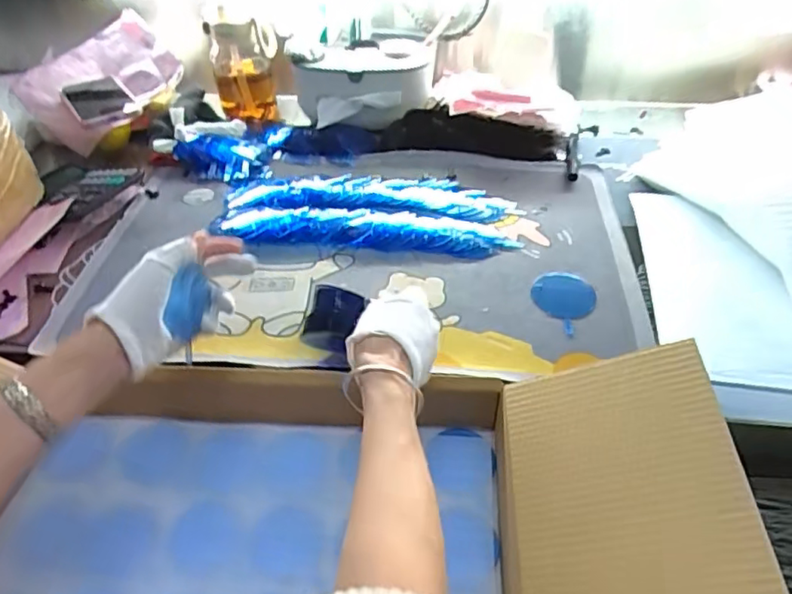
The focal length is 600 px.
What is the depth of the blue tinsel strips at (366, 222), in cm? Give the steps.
Endpoints: (212, 222), (522, 246)
Actual size ≈ 38.8 cm
Size in pixels = √((522 - 212)² + (246 - 222)²) = 311 px
Depth = focal length · actual size / size in pixels = 600 · 38.8 / 311 = 74.9 cm
